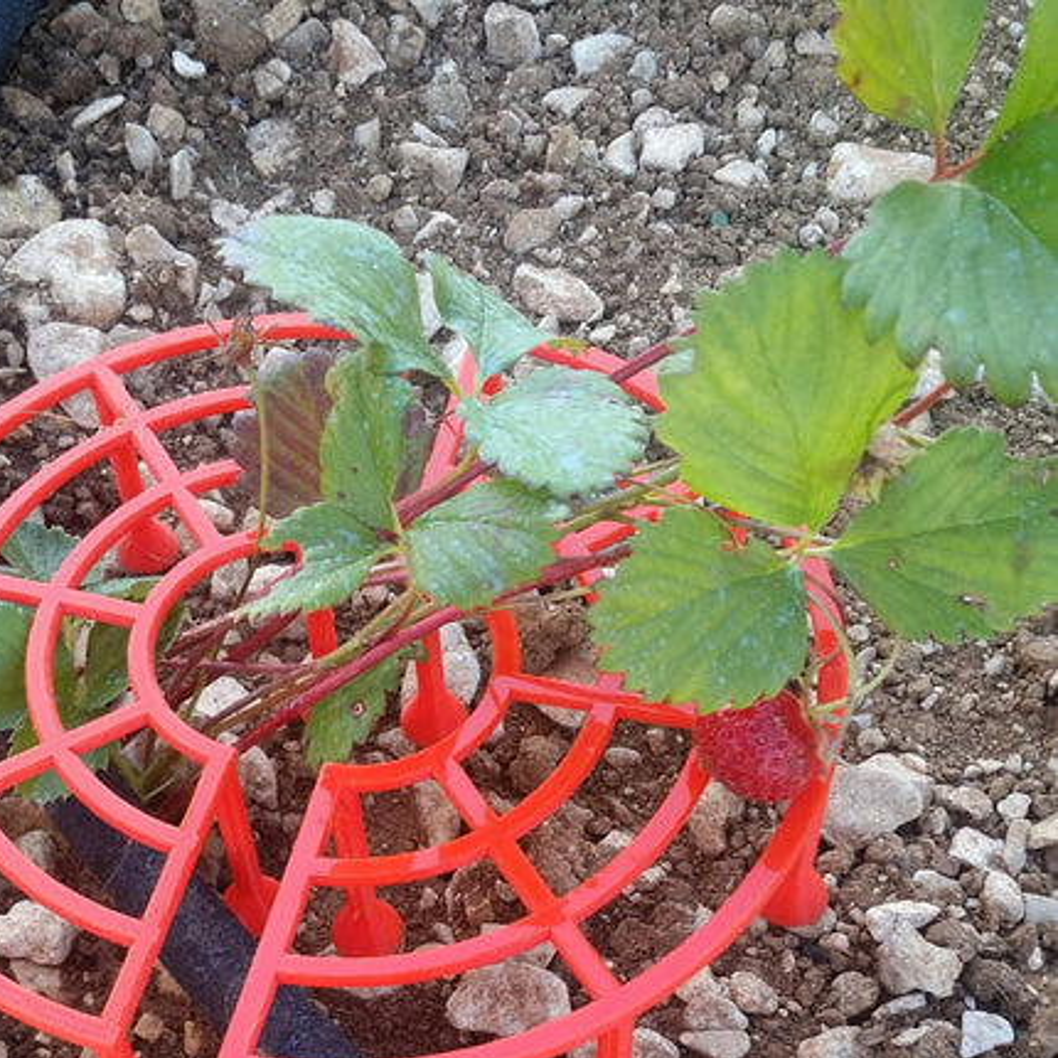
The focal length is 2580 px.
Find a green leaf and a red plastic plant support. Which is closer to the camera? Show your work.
Green leaf: pixel (781, 392), depth ≈ 45.1 cm
Red plastic plant support: pixel (217, 810), depth ≈ 53.0 cm
Depths: 45.1 < 53.0
Answer: green leaf
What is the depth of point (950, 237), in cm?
43.4
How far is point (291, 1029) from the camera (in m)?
0.532
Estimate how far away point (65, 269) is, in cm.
69.1
